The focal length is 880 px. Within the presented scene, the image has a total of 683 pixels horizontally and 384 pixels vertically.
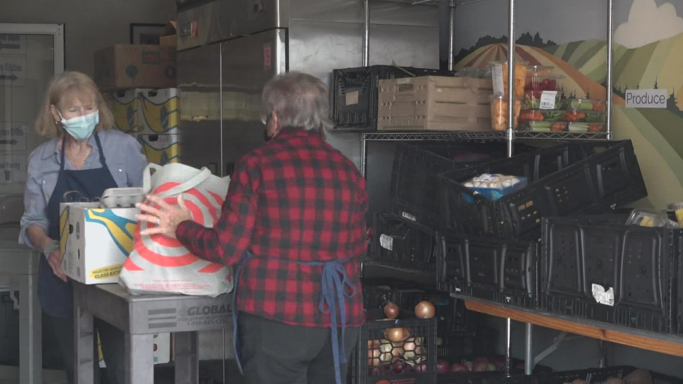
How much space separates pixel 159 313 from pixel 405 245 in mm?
1920

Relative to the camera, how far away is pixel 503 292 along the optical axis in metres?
3.53

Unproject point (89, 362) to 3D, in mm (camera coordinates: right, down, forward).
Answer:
(-939, 633, 3262)

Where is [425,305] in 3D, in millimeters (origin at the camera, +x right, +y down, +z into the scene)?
(390, 527, 4066)

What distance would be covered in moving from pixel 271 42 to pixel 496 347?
2069 millimetres

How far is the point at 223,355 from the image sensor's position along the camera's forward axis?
17.0 feet

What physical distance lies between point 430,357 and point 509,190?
0.87 meters

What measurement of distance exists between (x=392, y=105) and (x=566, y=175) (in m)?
1.07

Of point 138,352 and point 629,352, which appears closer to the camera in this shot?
point 138,352

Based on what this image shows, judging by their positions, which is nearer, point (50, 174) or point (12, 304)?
point (50, 174)

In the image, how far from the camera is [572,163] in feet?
12.0

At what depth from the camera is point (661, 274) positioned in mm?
2799

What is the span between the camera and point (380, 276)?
4.94m

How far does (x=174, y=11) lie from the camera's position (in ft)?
24.7

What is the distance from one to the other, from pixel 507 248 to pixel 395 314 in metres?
0.81

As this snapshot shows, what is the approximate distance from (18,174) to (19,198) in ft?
9.18

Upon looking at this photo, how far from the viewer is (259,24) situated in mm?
4707

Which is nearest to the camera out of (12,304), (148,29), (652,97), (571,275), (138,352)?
(138,352)

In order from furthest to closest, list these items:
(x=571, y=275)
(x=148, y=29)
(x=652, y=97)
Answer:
(x=148, y=29) > (x=652, y=97) > (x=571, y=275)

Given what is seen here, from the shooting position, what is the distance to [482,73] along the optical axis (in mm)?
4207

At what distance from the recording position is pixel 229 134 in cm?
515

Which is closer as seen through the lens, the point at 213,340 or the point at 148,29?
the point at 213,340

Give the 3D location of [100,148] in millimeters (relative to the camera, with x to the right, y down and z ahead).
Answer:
(-988, -178, 3594)
